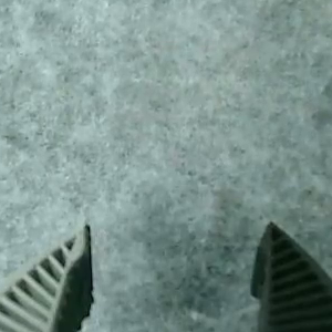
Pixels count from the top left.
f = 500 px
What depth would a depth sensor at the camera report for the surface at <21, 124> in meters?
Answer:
0.165 metres
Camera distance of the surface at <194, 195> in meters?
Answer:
0.155 metres
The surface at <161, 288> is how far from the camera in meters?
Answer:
0.149 metres
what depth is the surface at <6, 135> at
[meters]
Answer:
0.165 metres
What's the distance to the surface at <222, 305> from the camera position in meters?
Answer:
0.146 metres
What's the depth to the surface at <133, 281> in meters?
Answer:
0.150 metres
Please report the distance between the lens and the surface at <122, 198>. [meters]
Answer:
0.157 metres
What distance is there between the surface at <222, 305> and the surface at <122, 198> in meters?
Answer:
0.045 metres
